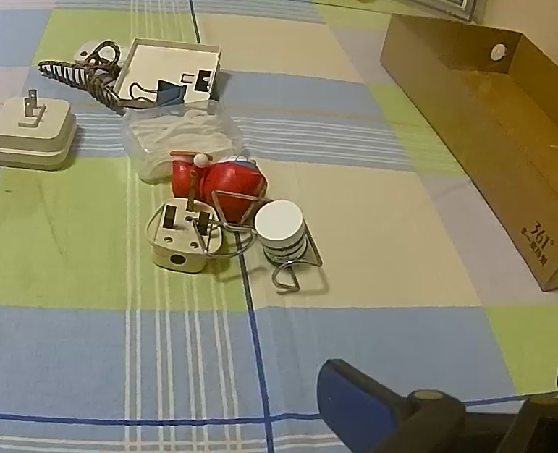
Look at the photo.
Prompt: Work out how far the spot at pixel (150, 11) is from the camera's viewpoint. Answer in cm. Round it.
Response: Somewhere near 61 centimeters.

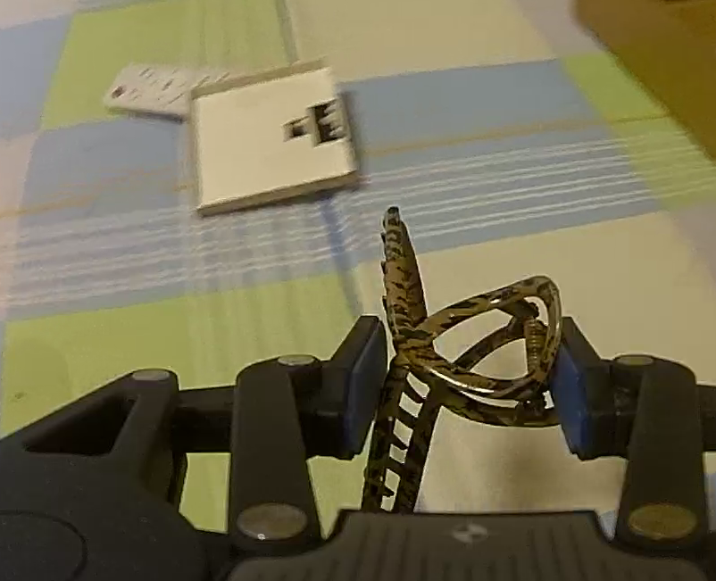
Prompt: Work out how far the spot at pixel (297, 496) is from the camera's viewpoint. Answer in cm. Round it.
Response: Somewhere near 7 centimeters.

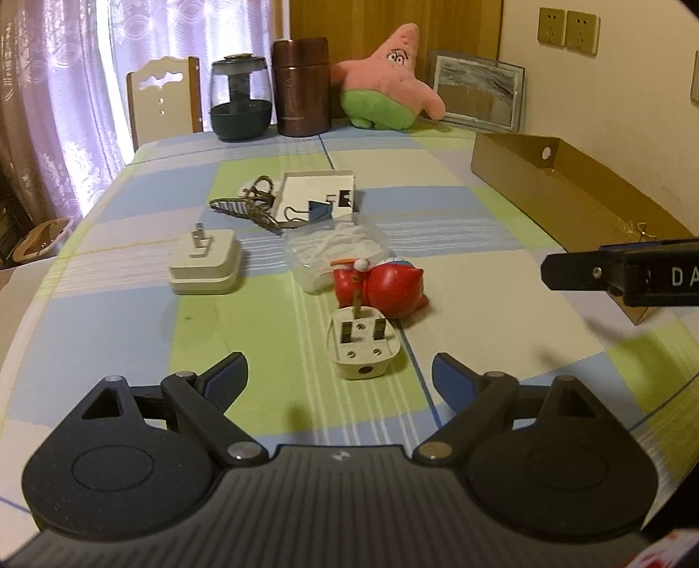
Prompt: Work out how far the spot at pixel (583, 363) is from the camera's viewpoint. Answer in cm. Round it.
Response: Somewhere near 20 centimeters.

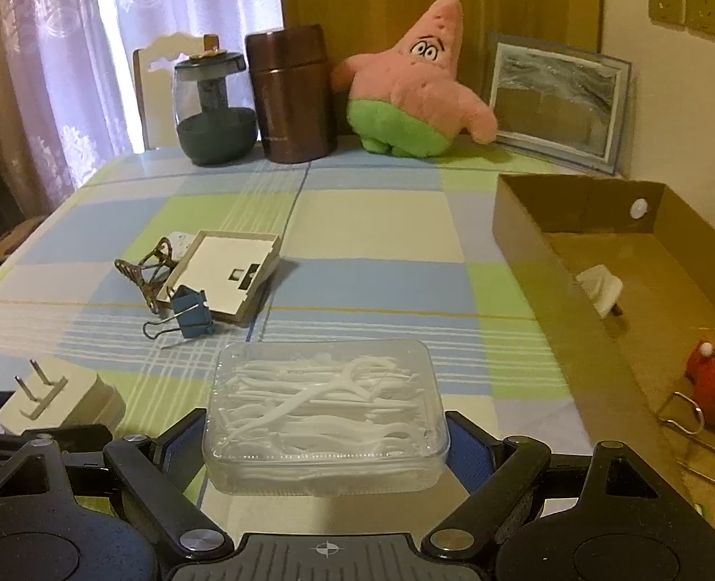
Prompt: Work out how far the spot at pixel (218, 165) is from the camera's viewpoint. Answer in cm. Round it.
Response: Somewhere near 59 centimeters.

